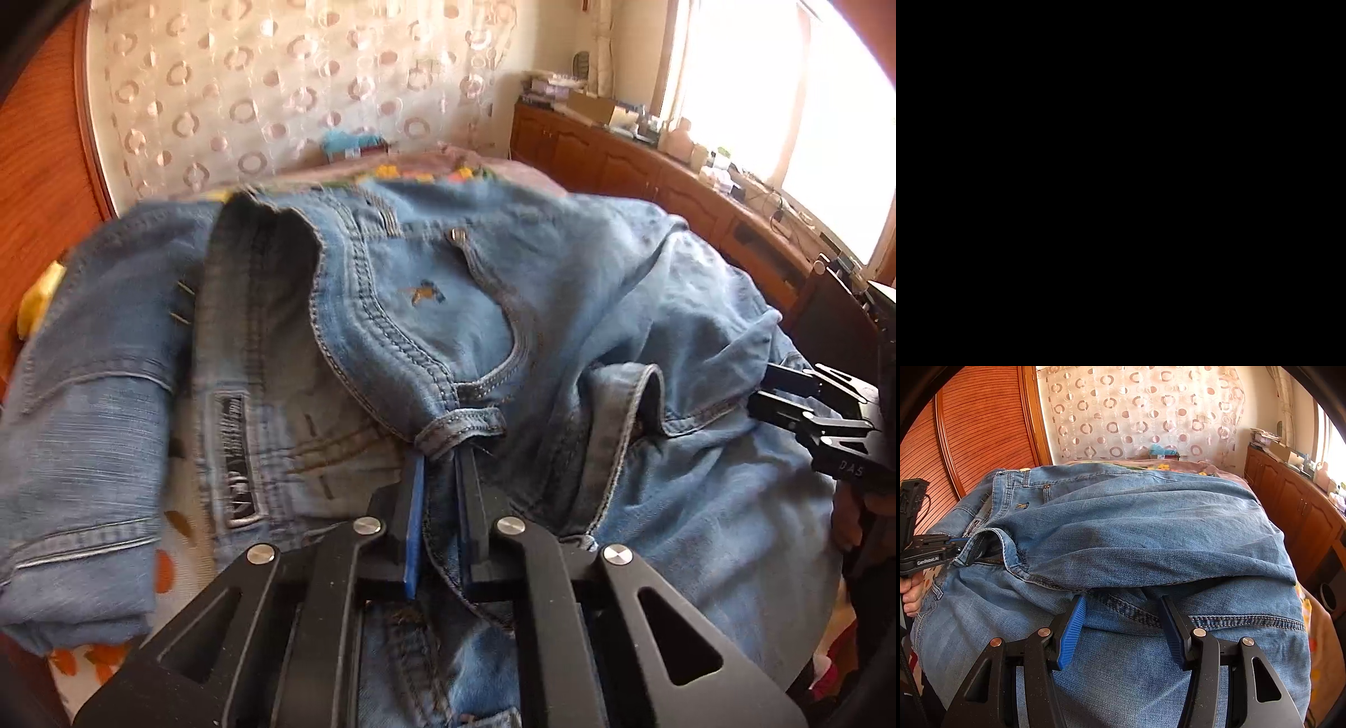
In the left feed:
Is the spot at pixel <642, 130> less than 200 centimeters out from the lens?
yes
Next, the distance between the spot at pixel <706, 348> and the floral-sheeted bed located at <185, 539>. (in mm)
274 millimeters
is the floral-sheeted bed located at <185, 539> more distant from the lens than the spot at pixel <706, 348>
no
